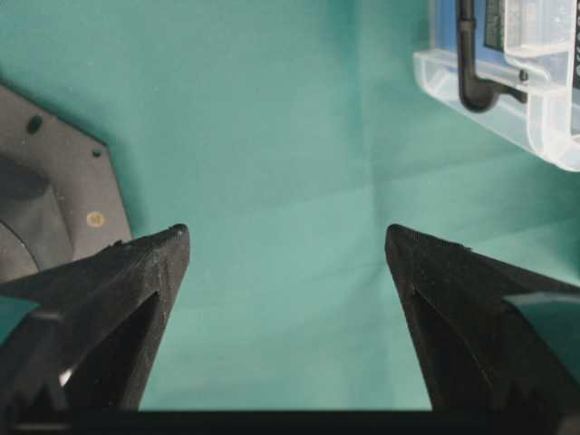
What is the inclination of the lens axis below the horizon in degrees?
63°.
